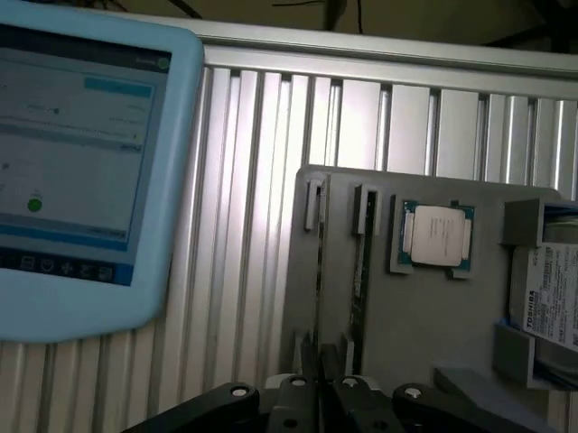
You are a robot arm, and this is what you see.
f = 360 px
- CPU chip (x, y): [436, 236]
- distance from camera to the ram at [361, 262]: 25.4 centimeters.
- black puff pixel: Not found.
- the surface at [434, 199] camera distance: 27.1 centimeters.
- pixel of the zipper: Not found.
